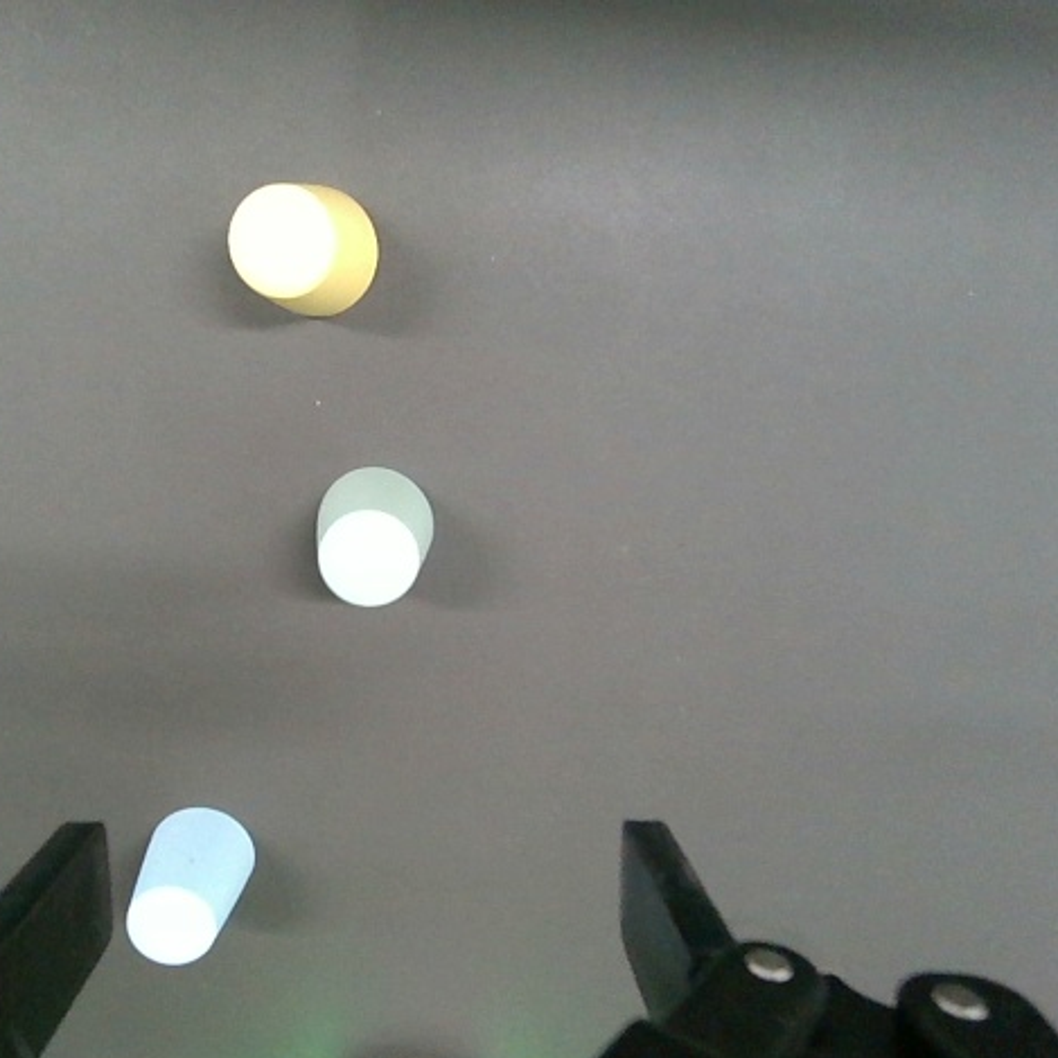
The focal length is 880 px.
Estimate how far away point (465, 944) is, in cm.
64.4
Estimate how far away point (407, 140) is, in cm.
51.3
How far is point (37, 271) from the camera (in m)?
0.533
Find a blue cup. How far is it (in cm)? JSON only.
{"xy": [190, 887], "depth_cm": 54.9}
